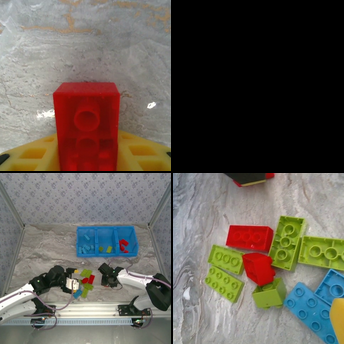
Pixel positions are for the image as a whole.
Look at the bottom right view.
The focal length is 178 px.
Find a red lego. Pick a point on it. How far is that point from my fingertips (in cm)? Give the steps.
Where the fingertips would meet: pixel (241, 308), depth: about 9.3 cm
Red lego: pixel (249, 237), depth: about 24.4 cm
Ahead = object depth - fingertip depth = 24.4 - 9.3 = 15.1 cm
Right of the fingertips: about 1.3 cm
Down from the fingertips: about -4.1 cm
Straight-line distance = sqrt(ahead^2 + right^2 + down^2) = sqrt(15.1^2 + 1.3^2 + (-4.1)^2) = 15.7 cm
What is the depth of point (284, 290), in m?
0.213
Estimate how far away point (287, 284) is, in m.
0.221
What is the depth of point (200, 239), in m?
0.324
